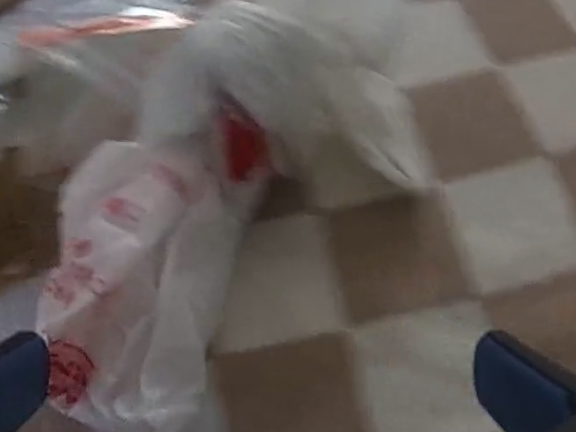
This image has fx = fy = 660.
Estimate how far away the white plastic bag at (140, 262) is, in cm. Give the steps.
Physical size ≈ 6.9 cm
Endpoints: (92, 426), (175, 147)
Size in pixels = sqrt((175 - 92)^2 + (426 - 147)^2) = 291 px
Depth = focal length * physical size / size in pixels = 660 * 6.9 / 291 = 15.6 cm
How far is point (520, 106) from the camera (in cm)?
20.9
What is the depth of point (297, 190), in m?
0.203
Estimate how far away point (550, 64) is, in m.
0.216
